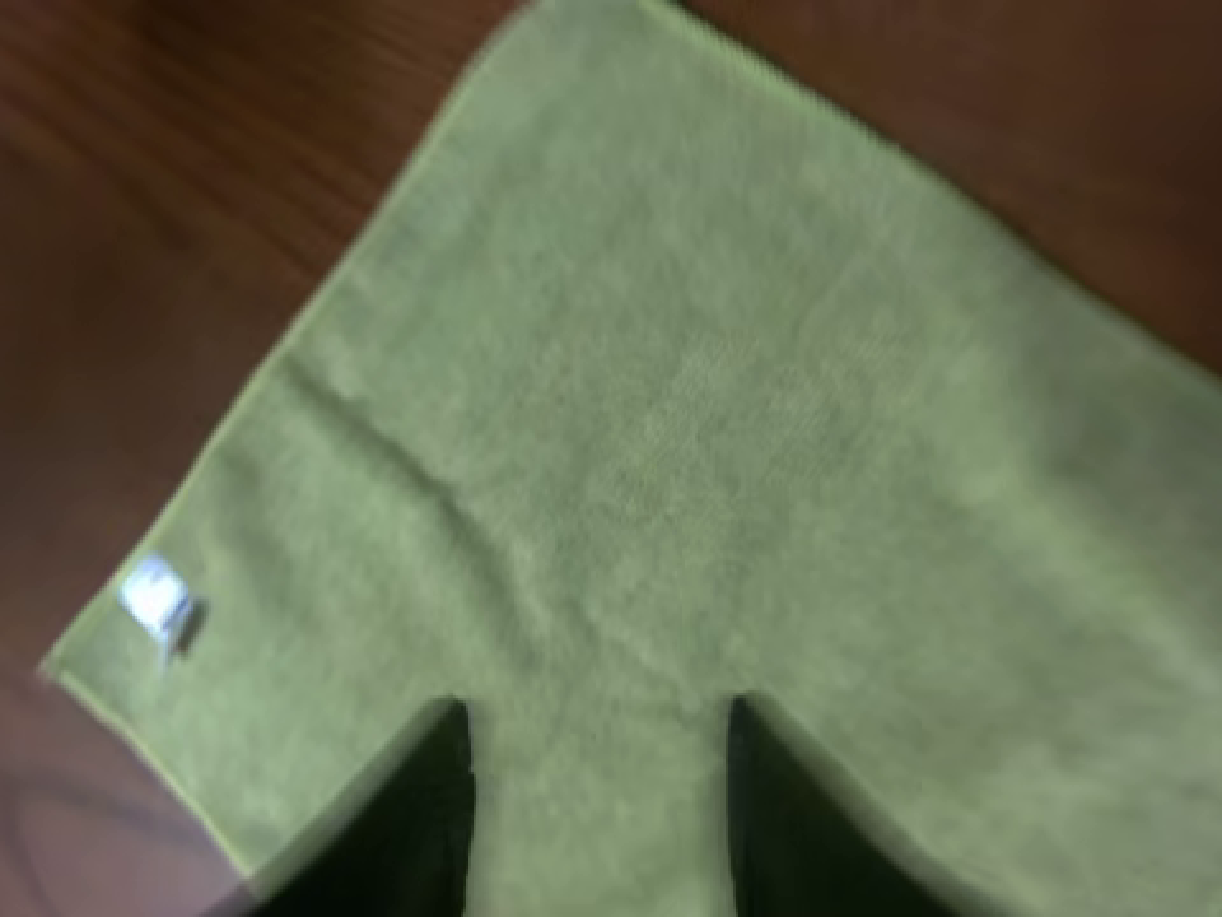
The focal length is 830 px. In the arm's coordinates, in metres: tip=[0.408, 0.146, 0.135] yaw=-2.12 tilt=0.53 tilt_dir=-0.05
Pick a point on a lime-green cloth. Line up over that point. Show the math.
Lime-green cloth: at (693, 431)
Where the gripper would land: (730, 594)
Offset right in the image ≈ -0.011 m
Offset up in the image ≈ 0.046 m
Image right, in the arm's axes = (cos(yaw), sin(yaw)) = (cos(-2.12), sin(-2.12)) = (-0.522, -0.853)
Image up, in the arm's axes = (-sin(yaw), cos(yaw)) = (0.853, -0.522)
Move = offset right * image right + offset up * image up = -0.011 * (-0.522, -0.853) + 0.046 * (0.853, -0.522) = (0.045, -0.015) m
Target = tip + move = (0.408, 0.146) + (0.045, -0.015) = (0.453, 0.131) m
Length of the move = sqrt(0.045^2 + (-0.015)^2) = 0.047 m
Lined up to begin with (within 0.02 m)? 0.047 >= 0.02, so no
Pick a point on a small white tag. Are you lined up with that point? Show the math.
Small white tag: at (156, 597)
Where the gripper would land: (730, 594)
Offset right in the image ≈ -0.202 m
Offset up in the image ≈ -0.010 m
Image right, in the arm's axes = (cos(yaw), sin(yaw)) = (cos(-2.12), sin(-2.12)) = (-0.522, -0.853)
Image up, in the arm's axes = (-sin(yaw), cos(yaw)) = (0.853, -0.522)
Move = offset right * image right + offset up * image up = -0.202 * (-0.522, -0.853) + (-0.010) * (0.853, -0.522) = (0.097, 0.178) m
Target = tip + move = (0.408, 0.146) + (0.097, 0.178) = (0.505, 0.324) m
Length of the move = sqrt(0.097^2 + 0.178^2) = 0.203 m
Lined up (within 0.02 m)? 0.203 >= 0.02, so no
